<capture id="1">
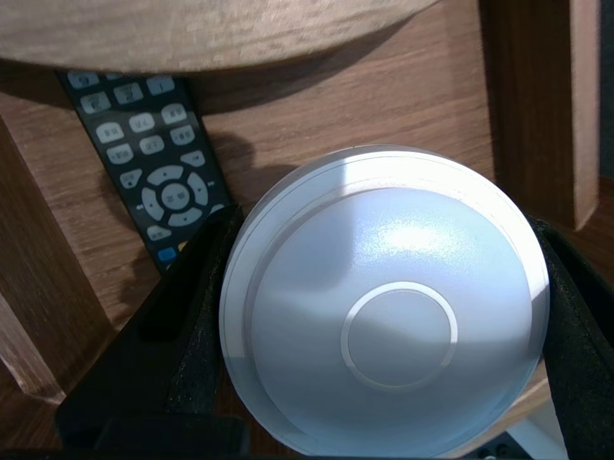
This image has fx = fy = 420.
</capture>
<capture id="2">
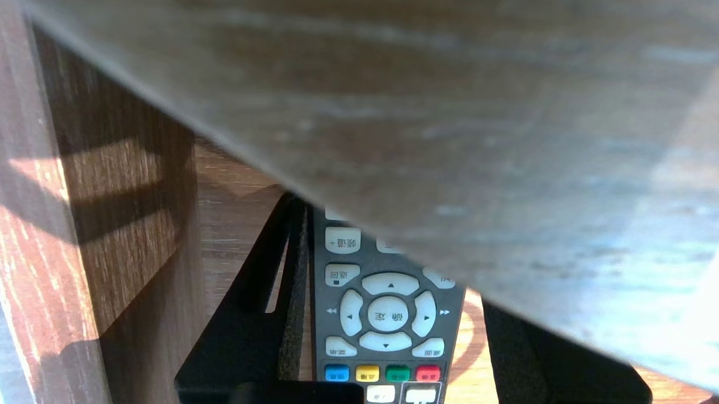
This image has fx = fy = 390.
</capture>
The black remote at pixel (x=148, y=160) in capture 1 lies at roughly 0.203 m from the camera.
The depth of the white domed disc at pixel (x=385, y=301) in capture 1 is 0.085 m.
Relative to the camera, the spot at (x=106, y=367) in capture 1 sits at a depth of 0.072 m.
